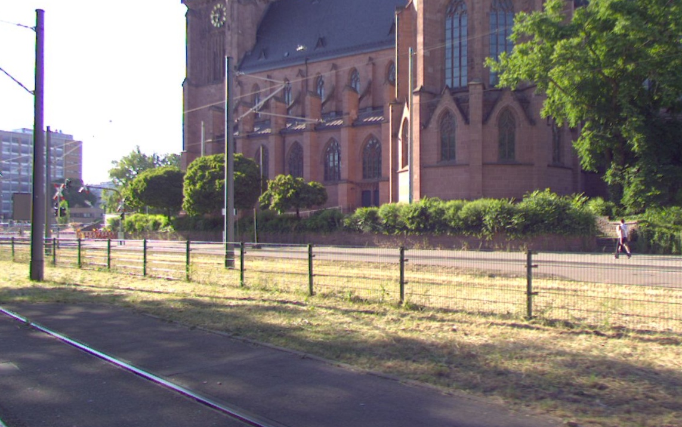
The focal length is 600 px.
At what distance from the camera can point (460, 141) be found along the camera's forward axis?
43639mm

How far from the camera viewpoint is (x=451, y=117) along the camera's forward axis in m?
44.5

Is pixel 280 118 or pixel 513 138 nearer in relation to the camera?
pixel 513 138

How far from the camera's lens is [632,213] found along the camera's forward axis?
3218 centimetres

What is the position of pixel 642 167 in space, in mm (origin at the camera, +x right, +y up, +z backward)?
(17217, 2559, -32548)

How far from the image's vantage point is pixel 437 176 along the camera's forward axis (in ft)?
147

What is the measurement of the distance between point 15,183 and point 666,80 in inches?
2723

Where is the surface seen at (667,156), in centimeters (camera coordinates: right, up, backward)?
(1826, 310, -3172)

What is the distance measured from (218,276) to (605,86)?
29742mm

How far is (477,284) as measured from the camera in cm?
986

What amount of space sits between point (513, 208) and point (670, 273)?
19.7 metres

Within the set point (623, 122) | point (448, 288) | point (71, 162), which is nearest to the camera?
point (448, 288)

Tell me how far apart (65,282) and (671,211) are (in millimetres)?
30170

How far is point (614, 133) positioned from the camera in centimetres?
3507

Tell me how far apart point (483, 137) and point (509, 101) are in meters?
3.34

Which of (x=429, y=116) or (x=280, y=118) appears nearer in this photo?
(x=429, y=116)

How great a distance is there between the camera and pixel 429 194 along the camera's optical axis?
38.1 metres

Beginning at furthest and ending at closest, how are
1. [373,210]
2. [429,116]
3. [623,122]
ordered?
[429,116] > [373,210] > [623,122]

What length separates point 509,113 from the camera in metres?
43.3

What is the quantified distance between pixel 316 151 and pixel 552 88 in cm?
3215

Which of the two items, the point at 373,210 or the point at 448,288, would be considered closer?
the point at 448,288

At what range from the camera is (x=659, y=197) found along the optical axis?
3219 cm

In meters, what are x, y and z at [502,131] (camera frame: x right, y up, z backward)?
(12.01, 5.94, -43.27)
